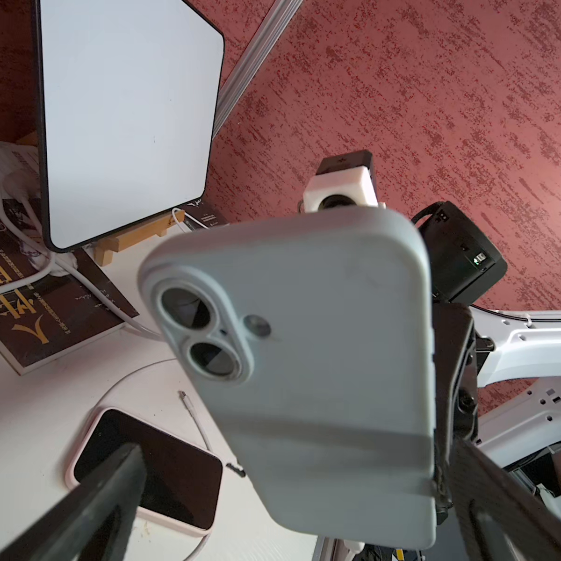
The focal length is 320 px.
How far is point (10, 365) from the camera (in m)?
0.298
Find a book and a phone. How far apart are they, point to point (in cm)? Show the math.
Book: at (41, 320), depth ≈ 33.1 cm
Phone: at (287, 306), depth ≈ 7.2 cm
Difference across the image ≈ 26.7 cm
Depth difference = 33.1 - 7.2 = 25.9 cm
Distance = √(difference across the image² + depth difference²) = √(26.7² + 25.9²) = 37.2 cm
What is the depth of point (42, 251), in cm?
37.9
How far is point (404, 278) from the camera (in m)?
0.063
